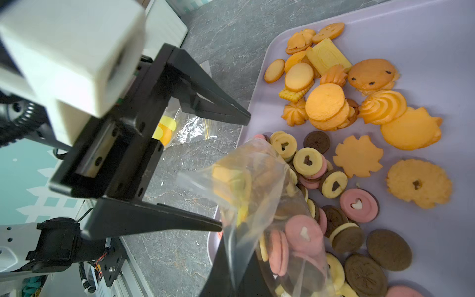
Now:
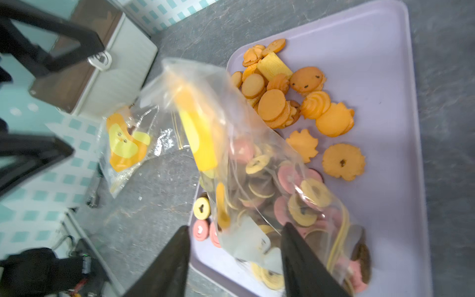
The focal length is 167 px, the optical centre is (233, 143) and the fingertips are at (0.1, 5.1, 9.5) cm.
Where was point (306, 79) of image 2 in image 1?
[372, 74]
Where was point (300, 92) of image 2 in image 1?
[360, 90]
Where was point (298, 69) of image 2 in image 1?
[360, 61]
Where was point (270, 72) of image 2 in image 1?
[323, 62]
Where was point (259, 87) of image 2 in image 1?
[307, 80]
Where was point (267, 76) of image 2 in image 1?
[318, 67]
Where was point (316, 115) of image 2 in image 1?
[384, 120]
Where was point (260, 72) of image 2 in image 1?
[309, 61]
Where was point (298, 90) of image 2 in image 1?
[360, 86]
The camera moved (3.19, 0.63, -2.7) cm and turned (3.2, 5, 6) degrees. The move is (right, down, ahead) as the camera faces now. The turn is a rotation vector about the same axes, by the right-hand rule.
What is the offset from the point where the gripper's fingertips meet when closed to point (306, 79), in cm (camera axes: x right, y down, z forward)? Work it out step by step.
In image 1: (372, 74)
Lens distortion: small
Corrected for the turn = (372, 74) rotated by (-3.2, -5, -6) degrees = (340, 76)
Disparity in x = 340 - 306 = 34 px
Pixels from centre = 340 - 233 = 107 px
Depth = (focal length * move right - pixels from centre * move ahead) / disparity = (167 * 3.19 - 107 * (-2.7)) / 34 = (532.73 - (-288.9)) / 34 = 821.63 / 34 = 24.2 cm
Right of the camera: about 10.7 cm
Down from the camera: about -8.8 cm
From the fingertips = (right, down, depth) - fingertips = (10.7, -8.8, 24.2) - (0.1, 5.1, 9.5) = (10.6, -13.9, 14.7) cm
Between the fingers? no
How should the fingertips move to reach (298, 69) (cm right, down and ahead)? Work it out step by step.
In image 1: (360, 61)
Lens distortion: small
Corrected for the turn = (360, 61) rotated by (-3.2, -5, -6) degrees = (328, 66)
Disparity in x = 328 - 298 = 30 px
Pixels from centre = 328 - 233 = 95 px
Depth = (focal length * move right - pixels from centre * move ahead) / disparity = (167 * 3.19 - 95 * (-2.7)) / 30 = (532.73 - (-256.5)) / 30 = 789.23 / 30 = 26.3 cm
Right of the camera: about 10.3 cm
Down from the camera: about -10.9 cm
From the fingertips = (right, down, depth) - fingertips = (10.3, -10.9, 26.3) - (0.1, 5.1, 9.5) = (10.2, -16.0, 16.8) cm
Between the fingers? no
